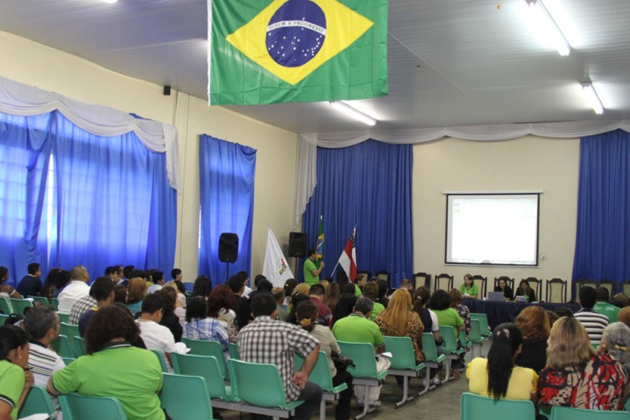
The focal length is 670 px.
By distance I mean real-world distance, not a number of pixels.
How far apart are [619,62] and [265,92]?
243 inches

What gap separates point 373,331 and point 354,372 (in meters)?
0.39

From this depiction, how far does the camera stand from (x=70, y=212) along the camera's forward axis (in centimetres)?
1003

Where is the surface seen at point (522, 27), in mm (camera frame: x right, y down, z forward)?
(2567, -2252, 8259)

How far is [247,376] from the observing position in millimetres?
4572

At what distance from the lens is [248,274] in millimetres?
14251

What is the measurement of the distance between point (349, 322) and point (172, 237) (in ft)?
21.7

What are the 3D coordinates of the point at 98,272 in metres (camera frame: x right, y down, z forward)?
(-3.41, 0.99, 10.47)

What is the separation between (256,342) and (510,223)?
10454 mm

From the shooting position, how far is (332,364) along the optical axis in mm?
5516

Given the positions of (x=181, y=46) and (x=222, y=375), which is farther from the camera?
(x=181, y=46)

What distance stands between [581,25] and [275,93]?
448 centimetres

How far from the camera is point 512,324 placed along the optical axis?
3892mm

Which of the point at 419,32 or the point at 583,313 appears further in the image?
the point at 419,32

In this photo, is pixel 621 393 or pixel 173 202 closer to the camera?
pixel 621 393

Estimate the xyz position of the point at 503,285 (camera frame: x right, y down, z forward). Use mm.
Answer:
(3644, 1470, 12794)

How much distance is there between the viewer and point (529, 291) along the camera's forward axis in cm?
1241

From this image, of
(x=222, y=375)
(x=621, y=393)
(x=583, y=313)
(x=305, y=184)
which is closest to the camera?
(x=621, y=393)

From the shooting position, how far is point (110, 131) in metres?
10.7

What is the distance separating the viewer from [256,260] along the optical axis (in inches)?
578

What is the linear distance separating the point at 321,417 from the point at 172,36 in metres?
5.88

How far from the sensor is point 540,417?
3.90 m

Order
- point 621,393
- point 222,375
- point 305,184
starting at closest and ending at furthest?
point 621,393
point 222,375
point 305,184
